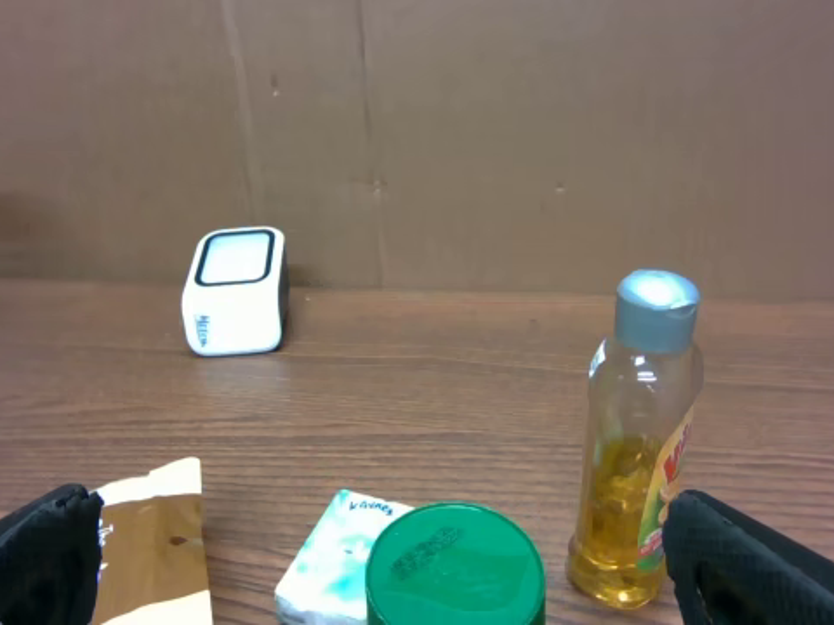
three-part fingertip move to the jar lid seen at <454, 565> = right 0.8 inches, down 4.0 inches, forward 3.1 inches
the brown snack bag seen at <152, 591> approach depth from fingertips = 3.4 inches
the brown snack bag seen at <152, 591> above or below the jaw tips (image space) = below
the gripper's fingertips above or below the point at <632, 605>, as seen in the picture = above
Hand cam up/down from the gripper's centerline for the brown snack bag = down
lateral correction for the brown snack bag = left
